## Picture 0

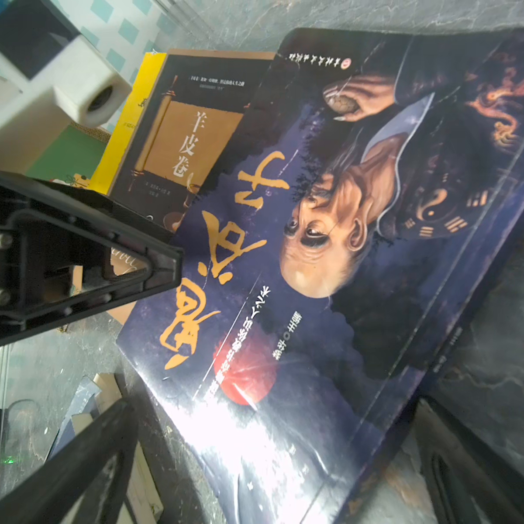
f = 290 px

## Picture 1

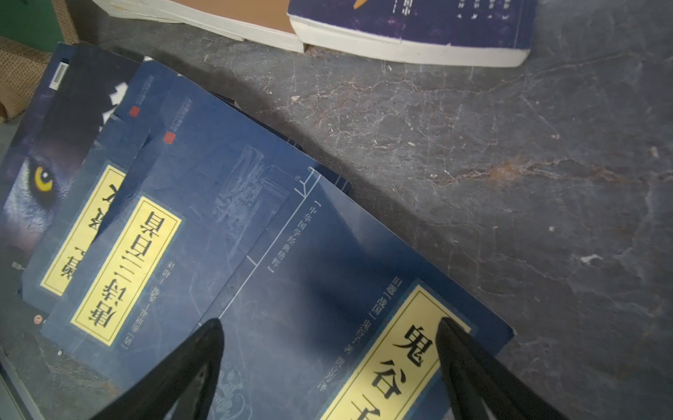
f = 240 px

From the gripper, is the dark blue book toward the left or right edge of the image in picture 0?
Right.
